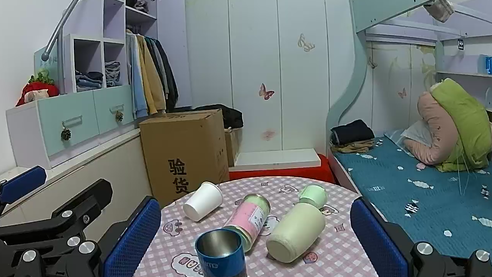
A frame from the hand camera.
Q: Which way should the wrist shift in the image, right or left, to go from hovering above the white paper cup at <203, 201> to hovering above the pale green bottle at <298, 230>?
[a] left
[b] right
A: [b] right
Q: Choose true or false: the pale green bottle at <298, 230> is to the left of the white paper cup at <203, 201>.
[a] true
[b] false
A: [b] false
